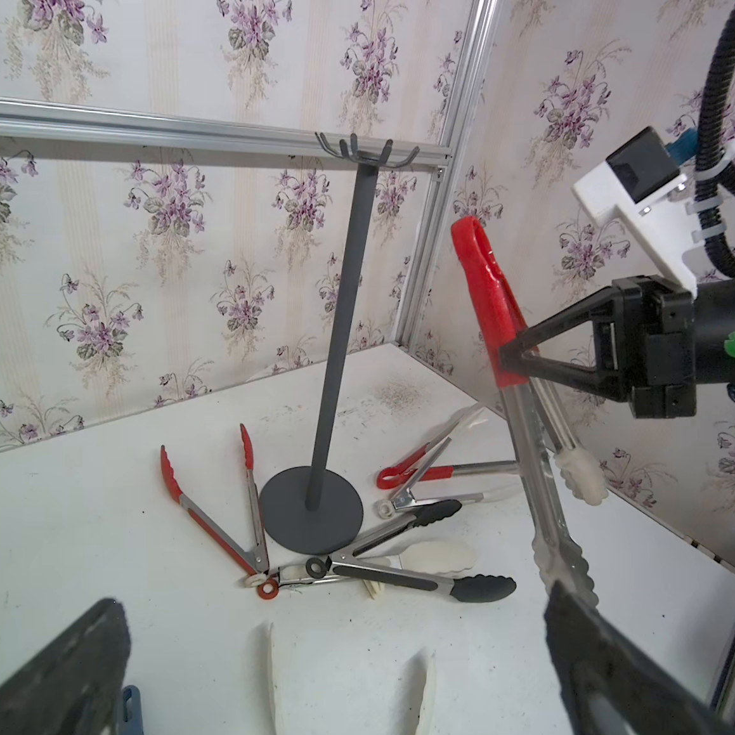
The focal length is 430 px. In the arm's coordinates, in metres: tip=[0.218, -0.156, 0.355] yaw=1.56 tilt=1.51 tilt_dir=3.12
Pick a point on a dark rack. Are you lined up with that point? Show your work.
Dark rack: at (341, 330)
Where the gripper would land if lowered vertically: below the picture
Error right in the picture ≈ 0.016 m
Error up in the picture ≈ 0.337 m
Picture right, in the arm's axes = (cos(yaw), sin(yaw)) = (cos(1.56), sin(1.56)) = (0.011, 1.000)
Picture up, in the arm's axes = (-sin(yaw), cos(yaw)) = (-1.000, 0.011)
Move = error right · picture right + error up · picture up = 0.016 · (0.011, 1.000) + 0.337 · (-1.000, 0.011) = (-0.337, 0.020) m
Target = tip + move = (0.218, -0.156) + (-0.337, 0.020) = (-0.119, -0.136) m
Distance to move = √((-0.337)² + 0.020²) = 0.338 m
Lined up (within 0.02 m)? 0.338 ≥ 0.02, so no
